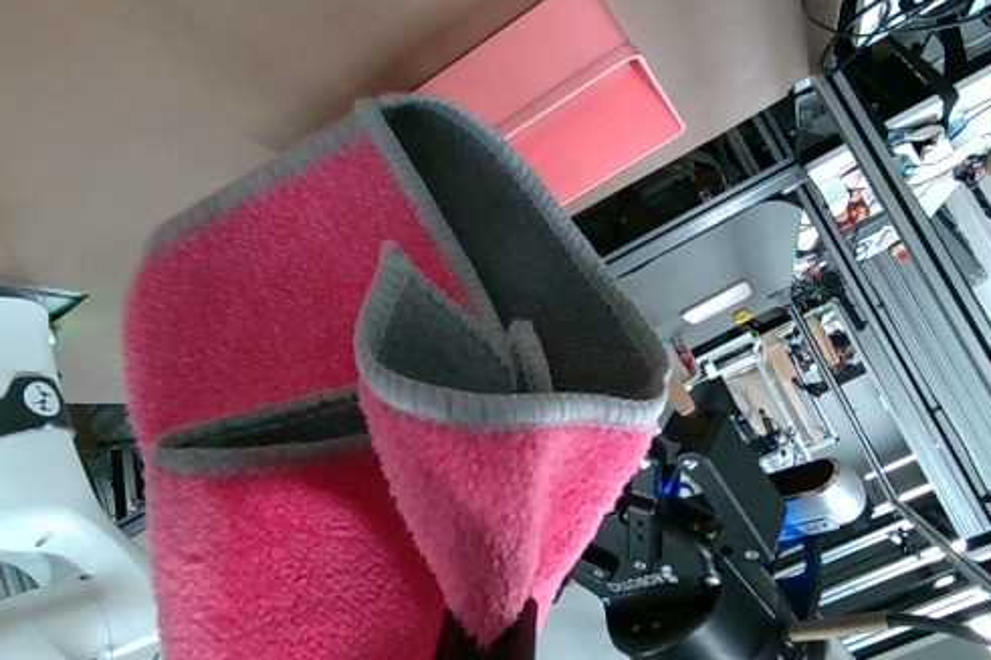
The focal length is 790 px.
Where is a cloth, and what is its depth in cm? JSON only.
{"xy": [396, 378], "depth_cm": 13.0}
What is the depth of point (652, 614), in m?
0.35
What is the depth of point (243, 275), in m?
0.17
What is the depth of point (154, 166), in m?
0.72
